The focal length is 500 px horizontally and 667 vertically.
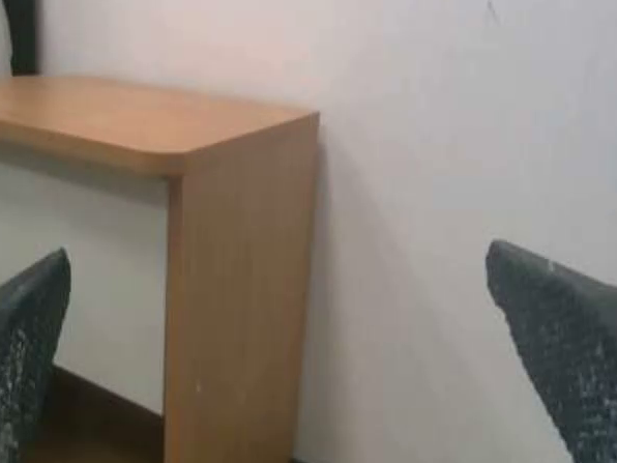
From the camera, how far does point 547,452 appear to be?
63.7 cm

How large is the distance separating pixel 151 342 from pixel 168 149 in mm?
122

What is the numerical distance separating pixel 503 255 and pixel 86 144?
1.027 ft

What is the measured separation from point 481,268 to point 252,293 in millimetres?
284

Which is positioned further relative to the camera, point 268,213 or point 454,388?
point 454,388

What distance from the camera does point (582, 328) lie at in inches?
3.94

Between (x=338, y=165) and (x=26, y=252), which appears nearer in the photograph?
(x=26, y=252)

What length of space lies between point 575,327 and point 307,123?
513 mm

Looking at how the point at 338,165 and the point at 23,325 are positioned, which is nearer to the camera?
the point at 23,325

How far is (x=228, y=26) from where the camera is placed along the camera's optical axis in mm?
660

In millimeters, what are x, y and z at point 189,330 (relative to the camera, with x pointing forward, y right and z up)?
(391, -96, -60)

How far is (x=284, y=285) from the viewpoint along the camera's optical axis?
0.597 metres

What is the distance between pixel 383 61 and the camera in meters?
0.611

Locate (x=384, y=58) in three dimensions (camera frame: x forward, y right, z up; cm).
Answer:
(61.0, 8.6, 15.2)

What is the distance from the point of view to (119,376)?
0.405m

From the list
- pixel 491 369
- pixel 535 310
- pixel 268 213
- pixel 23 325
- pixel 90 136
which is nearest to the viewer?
pixel 23 325

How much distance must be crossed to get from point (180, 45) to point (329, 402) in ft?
1.418

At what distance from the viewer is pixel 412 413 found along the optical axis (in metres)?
0.681

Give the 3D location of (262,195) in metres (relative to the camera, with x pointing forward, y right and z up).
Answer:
(0.495, -0.047, 0.027)

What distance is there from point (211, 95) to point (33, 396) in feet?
2.003

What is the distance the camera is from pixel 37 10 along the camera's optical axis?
746 millimetres

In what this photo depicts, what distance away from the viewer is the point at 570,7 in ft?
1.798

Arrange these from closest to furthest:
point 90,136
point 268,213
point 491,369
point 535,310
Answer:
point 535,310
point 90,136
point 268,213
point 491,369
